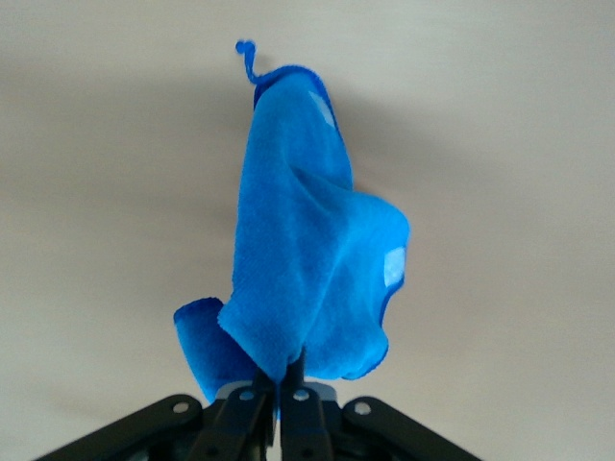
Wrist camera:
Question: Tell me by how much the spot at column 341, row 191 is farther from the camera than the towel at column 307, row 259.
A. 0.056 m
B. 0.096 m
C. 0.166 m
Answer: A

